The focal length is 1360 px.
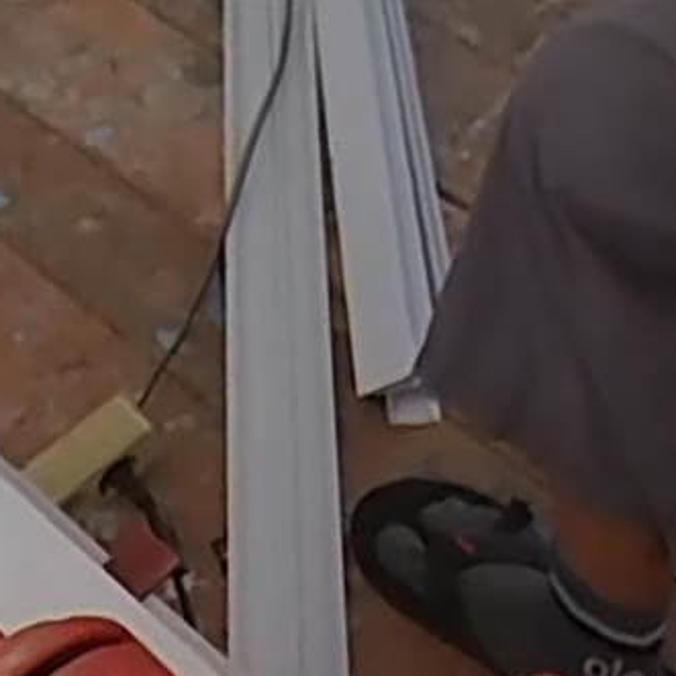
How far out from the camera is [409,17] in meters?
1.34

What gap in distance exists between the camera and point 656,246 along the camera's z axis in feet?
2.18

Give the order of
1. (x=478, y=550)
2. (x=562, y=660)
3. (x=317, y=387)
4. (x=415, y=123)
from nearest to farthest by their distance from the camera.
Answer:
(x=562, y=660) < (x=478, y=550) < (x=317, y=387) < (x=415, y=123)

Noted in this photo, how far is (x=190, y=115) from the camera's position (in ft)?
4.23

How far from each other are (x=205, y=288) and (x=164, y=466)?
174 millimetres

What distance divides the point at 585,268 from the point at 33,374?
0.58m

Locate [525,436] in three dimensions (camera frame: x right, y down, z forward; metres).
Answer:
(0.106, 0.056, 0.781)

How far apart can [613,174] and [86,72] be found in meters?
0.79

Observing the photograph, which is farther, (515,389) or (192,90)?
(192,90)

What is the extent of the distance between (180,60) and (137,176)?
16.9cm

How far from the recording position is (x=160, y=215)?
3.856 feet

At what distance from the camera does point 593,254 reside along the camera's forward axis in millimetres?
661

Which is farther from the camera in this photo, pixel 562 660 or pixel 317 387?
pixel 317 387

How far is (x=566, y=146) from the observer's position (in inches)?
25.31

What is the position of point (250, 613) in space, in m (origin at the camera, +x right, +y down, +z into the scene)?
(-0.060, 0.190, 0.928)

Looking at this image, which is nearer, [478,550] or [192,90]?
[478,550]

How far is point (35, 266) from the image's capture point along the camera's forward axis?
3.864ft

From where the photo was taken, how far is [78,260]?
1.21m

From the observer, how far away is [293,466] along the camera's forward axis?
101.6cm

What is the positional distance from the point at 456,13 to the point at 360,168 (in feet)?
0.75

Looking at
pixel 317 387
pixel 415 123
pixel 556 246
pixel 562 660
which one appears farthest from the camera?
pixel 415 123

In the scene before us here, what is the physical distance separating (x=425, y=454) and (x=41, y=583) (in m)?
0.61

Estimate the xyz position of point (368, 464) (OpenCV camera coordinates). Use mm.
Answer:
(23, 96, 1029)
